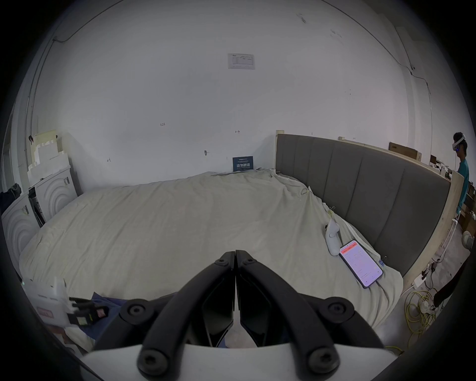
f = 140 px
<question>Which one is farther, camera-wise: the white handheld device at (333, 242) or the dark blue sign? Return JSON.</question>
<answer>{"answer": "dark blue sign"}</answer>
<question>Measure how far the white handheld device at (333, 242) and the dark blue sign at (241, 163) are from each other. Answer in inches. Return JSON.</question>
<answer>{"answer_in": 38.7}</answer>
